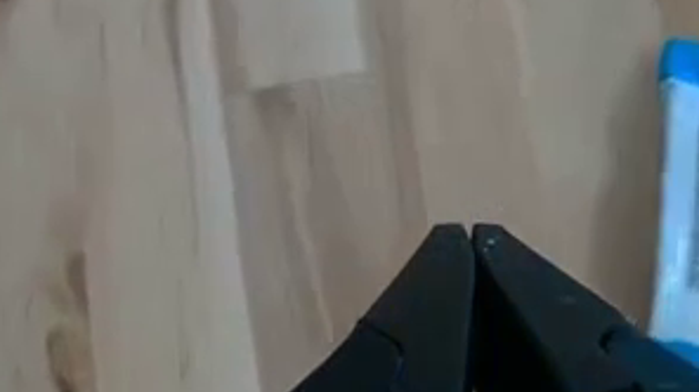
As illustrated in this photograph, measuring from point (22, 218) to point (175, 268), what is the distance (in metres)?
0.047

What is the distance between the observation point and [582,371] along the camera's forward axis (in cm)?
6.5

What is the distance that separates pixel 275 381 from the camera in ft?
0.708

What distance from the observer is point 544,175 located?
217 mm

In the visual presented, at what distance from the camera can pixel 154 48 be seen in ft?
0.759

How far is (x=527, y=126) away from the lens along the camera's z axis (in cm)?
21.9

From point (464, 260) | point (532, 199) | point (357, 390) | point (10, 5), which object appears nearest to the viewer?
point (357, 390)

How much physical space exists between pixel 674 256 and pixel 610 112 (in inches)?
1.75

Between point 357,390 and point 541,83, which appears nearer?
point 357,390

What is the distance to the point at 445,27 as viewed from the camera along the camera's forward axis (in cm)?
22.5

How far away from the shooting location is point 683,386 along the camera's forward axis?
0.204ft

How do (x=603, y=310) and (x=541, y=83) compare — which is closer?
(x=603, y=310)

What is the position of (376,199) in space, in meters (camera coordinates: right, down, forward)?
(0.008, 0.001, 0.220)

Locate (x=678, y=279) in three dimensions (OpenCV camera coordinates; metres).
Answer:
(0.088, 0.022, 0.201)

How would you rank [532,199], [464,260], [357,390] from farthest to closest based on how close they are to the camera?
[532,199] > [464,260] > [357,390]

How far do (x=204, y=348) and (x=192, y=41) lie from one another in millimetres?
89

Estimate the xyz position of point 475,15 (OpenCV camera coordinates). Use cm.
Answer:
(3.8, -5.4, 22.4)

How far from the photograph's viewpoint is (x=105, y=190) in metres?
0.227

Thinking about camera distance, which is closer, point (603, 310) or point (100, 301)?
point (603, 310)

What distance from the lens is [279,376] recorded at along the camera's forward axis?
8.50 inches

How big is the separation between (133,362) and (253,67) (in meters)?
0.089

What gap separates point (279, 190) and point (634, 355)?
16.2 centimetres

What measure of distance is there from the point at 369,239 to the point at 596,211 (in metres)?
0.064
